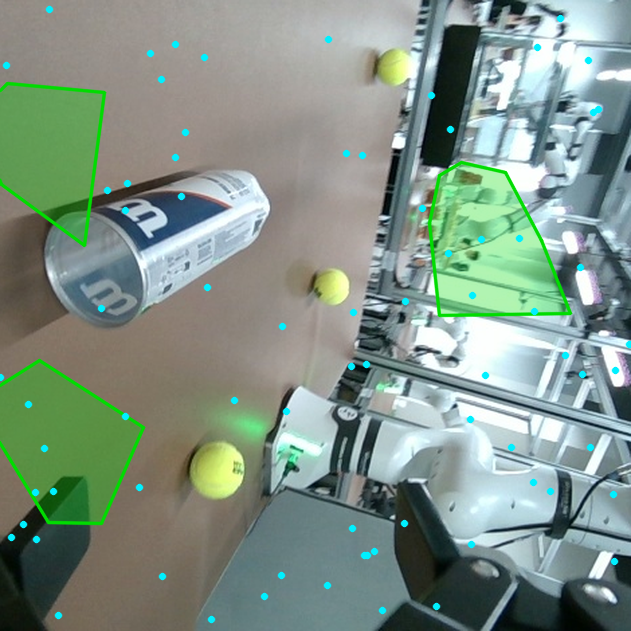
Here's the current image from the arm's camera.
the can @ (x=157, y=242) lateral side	left
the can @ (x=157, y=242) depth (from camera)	33.7 cm
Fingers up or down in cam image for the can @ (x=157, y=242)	up
